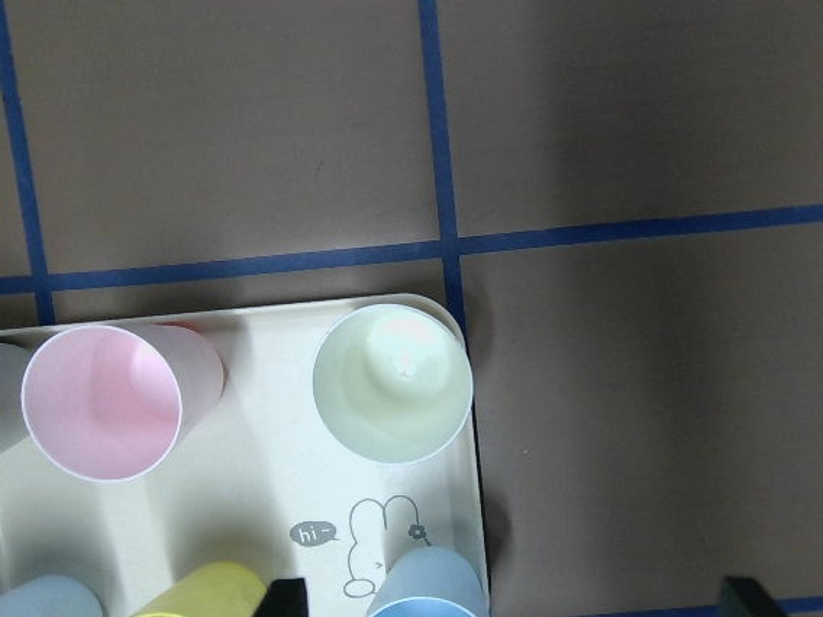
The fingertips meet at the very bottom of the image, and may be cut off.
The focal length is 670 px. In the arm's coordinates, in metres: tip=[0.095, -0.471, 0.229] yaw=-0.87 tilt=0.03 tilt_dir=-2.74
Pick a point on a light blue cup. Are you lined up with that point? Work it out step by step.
Light blue cup: at (49, 616)
Where the gripper would land: (492, 393)
Offset right in the image ≈ -0.244 m
Offset up in the image ≈ -0.114 m
Image right, in the arm's axes = (cos(yaw), sin(yaw)) = (cos(-0.87), sin(-0.87)) = (0.645, -0.764)
Image up, in the arm's axes = (-sin(yaw), cos(yaw)) = (0.764, 0.645)
Move = offset right × image right + offset up × image up = -0.244 × (0.645, -0.764) + (-0.114) × (0.764, 0.645) = (-0.244, 0.113) m
Goal = tip + move = (0.095, -0.471) + (-0.244, 0.113) = (-0.149, -0.358) m
Distance to move = √((-0.244)² + 0.113²) = 0.269 m
Lined up (within 0.02 m)? 0.269 ≥ 0.02, so no
